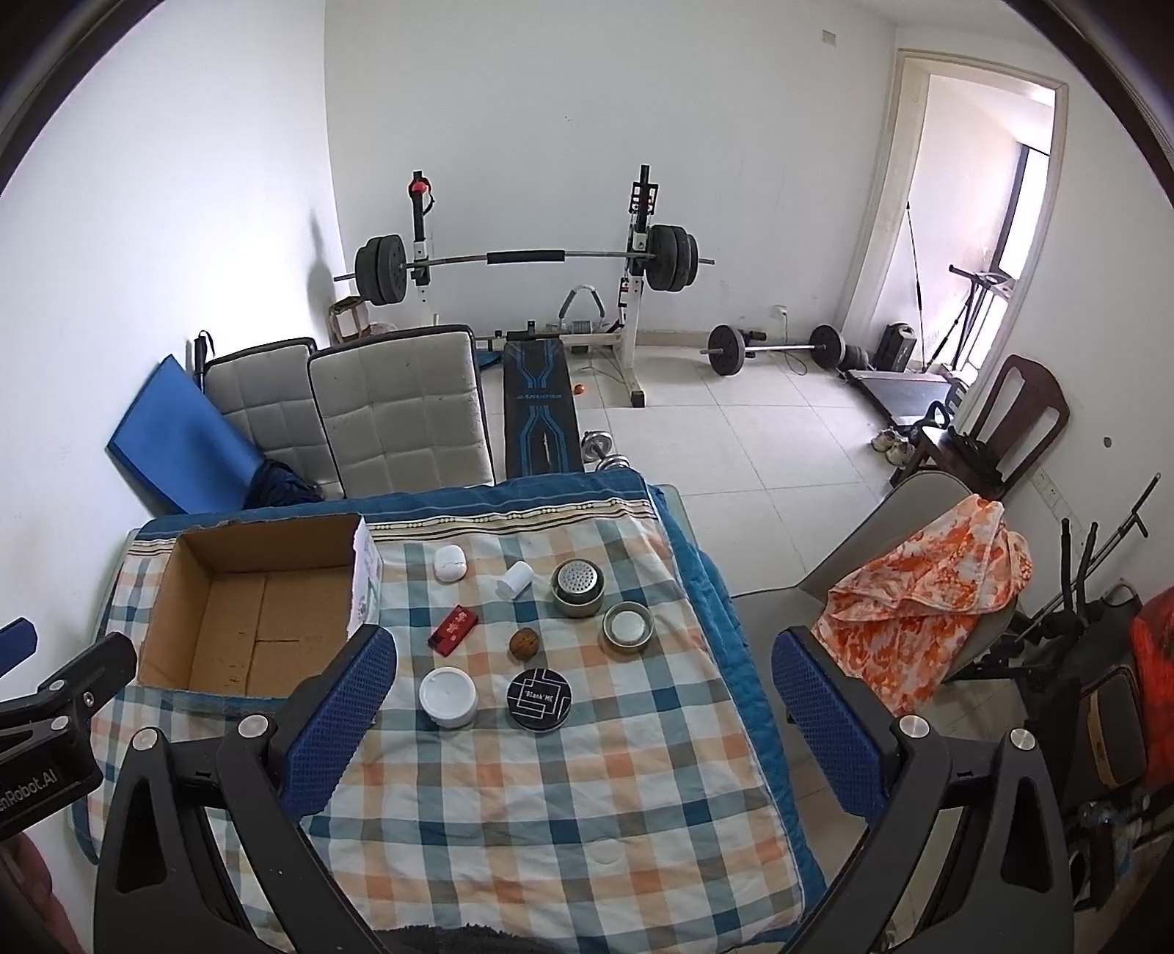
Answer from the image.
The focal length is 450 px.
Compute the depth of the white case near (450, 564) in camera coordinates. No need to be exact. 61 centimetres
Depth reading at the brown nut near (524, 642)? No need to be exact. 53 centimetres
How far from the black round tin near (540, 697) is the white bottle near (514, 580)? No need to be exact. 16 centimetres
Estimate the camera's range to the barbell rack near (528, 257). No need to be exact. 173 centimetres
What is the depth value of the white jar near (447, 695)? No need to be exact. 48 centimetres
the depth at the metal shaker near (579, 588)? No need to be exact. 56 centimetres
